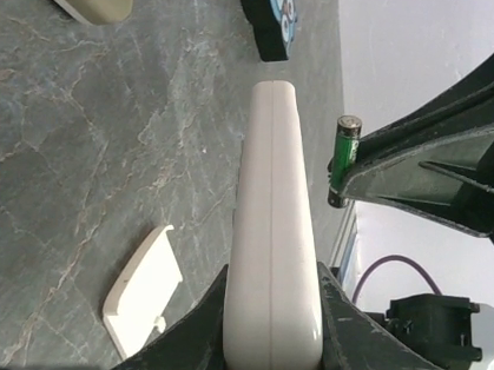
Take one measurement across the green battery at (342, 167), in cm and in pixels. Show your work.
True span ≈ 3.9 cm
Edges: (336, 207), (350, 116)
Apparent span = sqrt((350 - 336)^2 + (207 - 116)^2) = 92 px
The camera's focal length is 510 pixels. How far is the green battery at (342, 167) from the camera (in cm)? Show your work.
Distance from the camera = focal length * true span / apparent span = 510 * 3.9 / 92 = 21.6 cm
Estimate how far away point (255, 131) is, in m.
0.145
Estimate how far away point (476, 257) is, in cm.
78.5
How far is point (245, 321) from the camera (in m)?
0.083
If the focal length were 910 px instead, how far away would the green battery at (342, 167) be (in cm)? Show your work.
Distance from the camera = focal length * true span / apparent span = 910 * 3.9 / 92 = 38.6 cm
